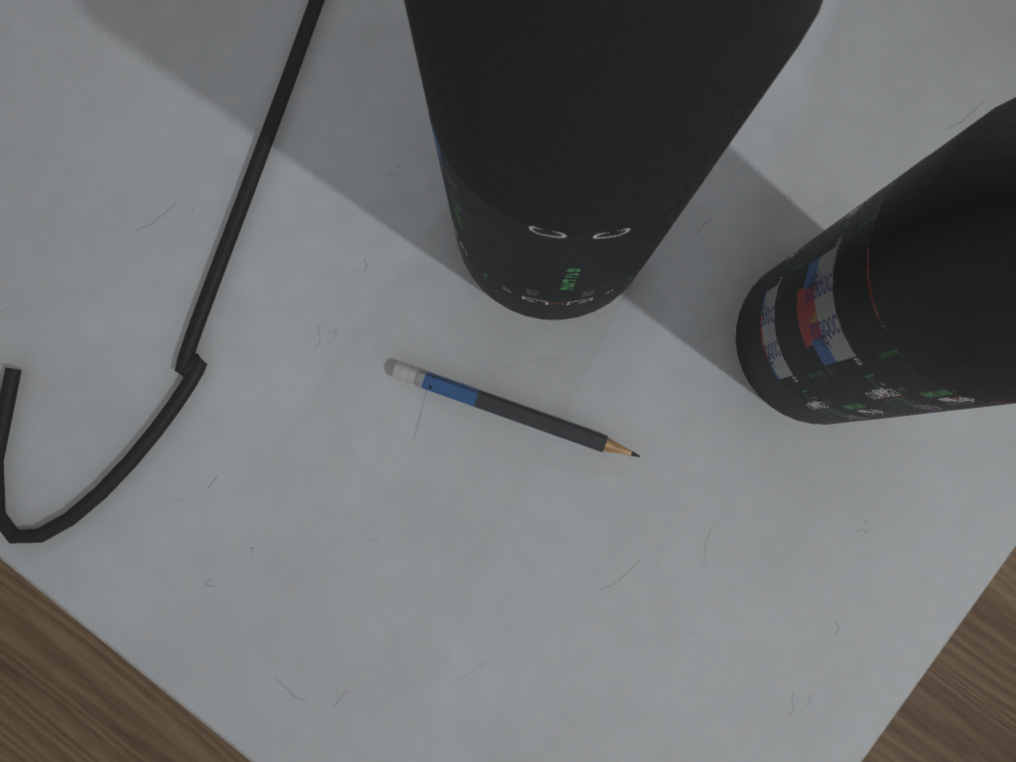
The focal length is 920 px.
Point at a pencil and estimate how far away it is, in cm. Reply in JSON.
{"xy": [508, 409], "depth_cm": 39.8}
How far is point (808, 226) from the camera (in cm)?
41.3
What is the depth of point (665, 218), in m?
0.266
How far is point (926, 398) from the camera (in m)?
0.276
